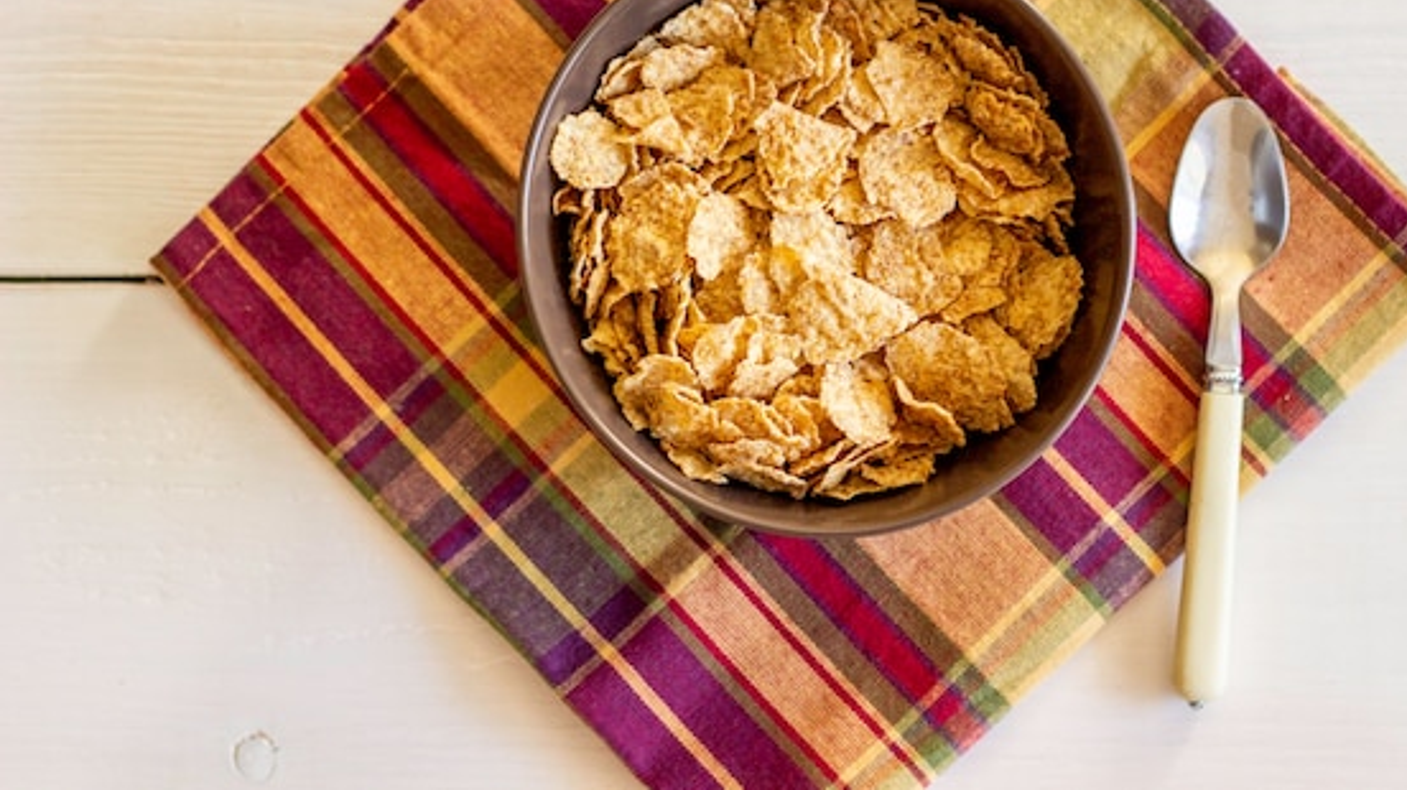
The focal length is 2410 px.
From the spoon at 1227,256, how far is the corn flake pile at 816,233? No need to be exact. Around 11 cm.
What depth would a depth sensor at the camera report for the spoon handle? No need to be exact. I'd say 64 cm.
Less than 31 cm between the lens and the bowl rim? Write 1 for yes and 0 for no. 0
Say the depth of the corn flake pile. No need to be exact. The corn flake pile sits about 61 cm away.
